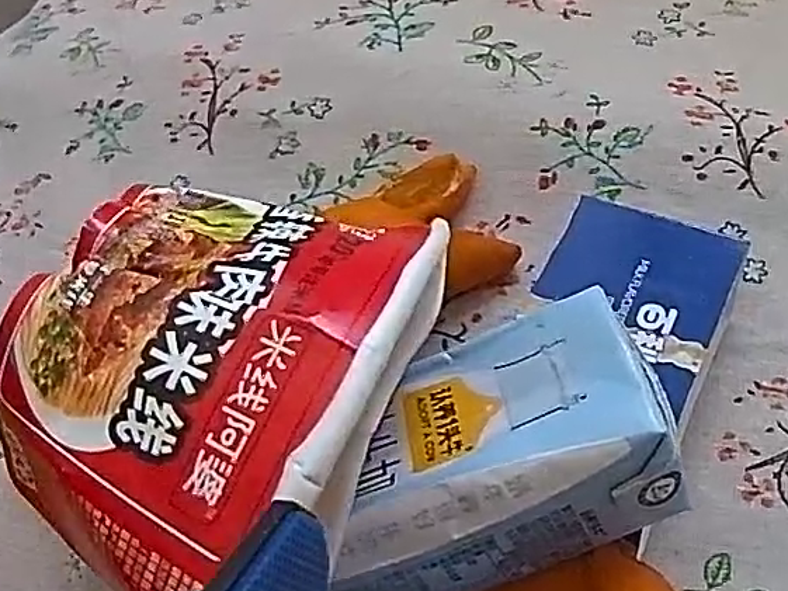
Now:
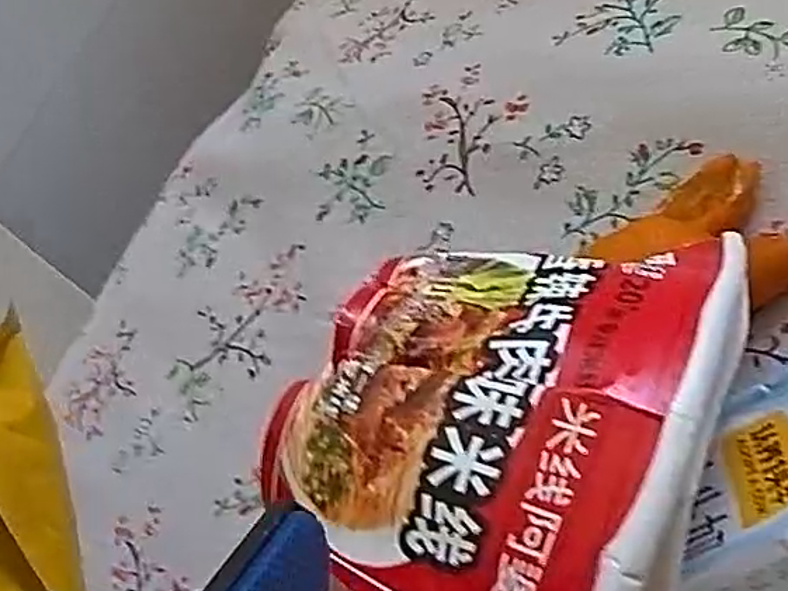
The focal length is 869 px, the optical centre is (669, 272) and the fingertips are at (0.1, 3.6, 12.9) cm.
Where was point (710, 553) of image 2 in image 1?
[380, 492]
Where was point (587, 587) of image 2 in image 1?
[271, 487]
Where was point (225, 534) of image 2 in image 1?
out of view
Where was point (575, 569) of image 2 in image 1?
[261, 470]
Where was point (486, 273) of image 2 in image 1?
[219, 211]
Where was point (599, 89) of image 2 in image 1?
[345, 76]
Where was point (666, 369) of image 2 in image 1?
[363, 312]
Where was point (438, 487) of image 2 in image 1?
[151, 383]
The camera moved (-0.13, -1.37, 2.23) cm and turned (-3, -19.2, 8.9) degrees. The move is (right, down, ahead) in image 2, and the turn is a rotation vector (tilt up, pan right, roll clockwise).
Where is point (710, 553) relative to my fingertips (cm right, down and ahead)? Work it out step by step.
In image 1: (380, 492)
Lens distortion: large, but it has little effect on this depth
Corrected for the turn = (380, 492) rotated by (3, 19.2, -8.9) degrees = (713, 453)
Parallax in y = 453 - 553 = -100 px
Pixels from centre = 453 - 272 = 181 px
Depth = (focal length · move down - pixels from centre · move ahead) / parallax = (869 · (-1.37) - 181 · 2.23) / (-100) = (-1190.53 - 403.63) / (-100) = -1594.16 / (-100) = 15.9 cm
Right of the camera ≈ 0.8 cm
Down from the camera ≈ 5.4 cm
Offset = (right, down, depth) - fingertips = (0.8, 5.4, 15.9) - (0.1, 3.6, 12.9) = (0.7, 1.8, 3.0) cm
Between the fingers? no
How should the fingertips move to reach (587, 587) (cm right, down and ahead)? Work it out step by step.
In image 1: (271, 487)
Lens distortion: too large to triangulate
Depth ≈ 13.4 cm
Right of the camera ≈ -1.3 cm
Down from the camera ≈ 5.1 cm
Offset = (right, down, depth) - fingertips = (-1.3, 5.1, 13.4) - (0.1, 3.6, 12.9) = (-1.4, 1.5, 0.5) cm
Between the fingers? maybe
